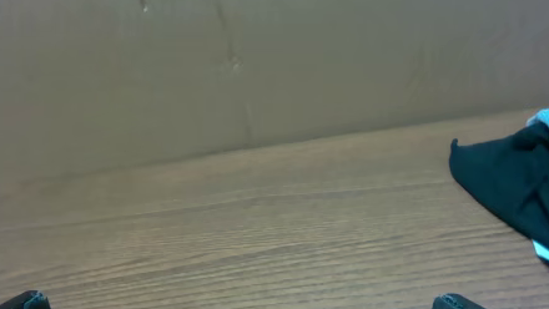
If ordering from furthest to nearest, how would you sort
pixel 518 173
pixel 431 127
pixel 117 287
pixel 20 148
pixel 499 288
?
pixel 20 148 > pixel 431 127 > pixel 518 173 > pixel 117 287 > pixel 499 288

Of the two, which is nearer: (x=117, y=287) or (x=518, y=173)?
(x=117, y=287)

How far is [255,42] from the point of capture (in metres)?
0.572

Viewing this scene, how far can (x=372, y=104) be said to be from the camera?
24.05 inches

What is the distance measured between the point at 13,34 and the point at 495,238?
0.662 meters

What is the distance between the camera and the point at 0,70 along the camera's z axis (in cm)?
59.4

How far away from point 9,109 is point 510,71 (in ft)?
2.483

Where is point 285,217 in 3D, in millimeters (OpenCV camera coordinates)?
(11, 70, 453)

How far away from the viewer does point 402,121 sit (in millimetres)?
622

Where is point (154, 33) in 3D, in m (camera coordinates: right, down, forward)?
(-0.171, -0.173, 0.566)

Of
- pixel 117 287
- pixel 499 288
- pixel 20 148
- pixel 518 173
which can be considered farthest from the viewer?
pixel 20 148

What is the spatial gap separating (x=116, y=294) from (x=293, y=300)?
17.7 cm

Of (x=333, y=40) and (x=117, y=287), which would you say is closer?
(x=117, y=287)

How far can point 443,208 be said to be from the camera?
1.377 feet

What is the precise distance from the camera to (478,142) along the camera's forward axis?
53.0cm

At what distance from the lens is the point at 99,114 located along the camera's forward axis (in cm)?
62.6

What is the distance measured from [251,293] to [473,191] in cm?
25.0

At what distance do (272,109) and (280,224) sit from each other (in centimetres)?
22.8

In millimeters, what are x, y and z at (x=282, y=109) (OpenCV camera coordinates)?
(11, -68, 618)

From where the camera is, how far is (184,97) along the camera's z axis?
612mm

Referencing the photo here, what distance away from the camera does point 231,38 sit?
569 millimetres

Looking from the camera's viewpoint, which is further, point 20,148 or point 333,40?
point 20,148

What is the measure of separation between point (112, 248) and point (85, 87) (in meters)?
0.281
